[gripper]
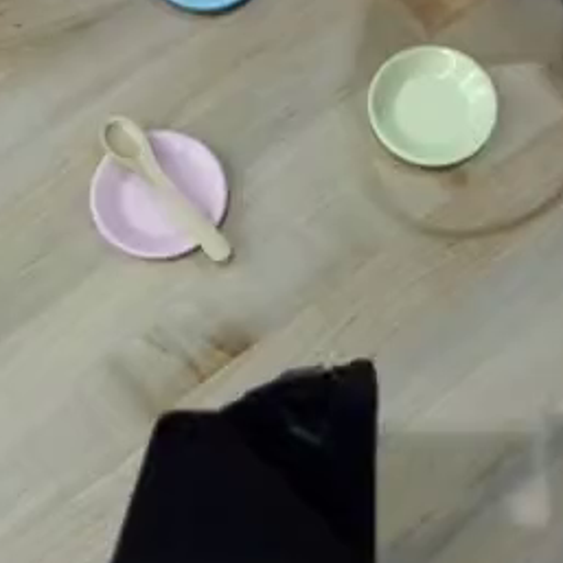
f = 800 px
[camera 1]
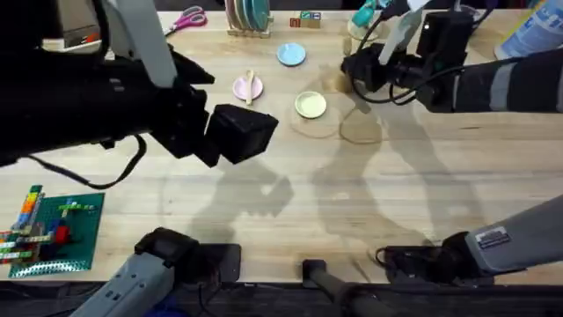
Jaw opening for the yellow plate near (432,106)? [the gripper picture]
8.1 centimetres
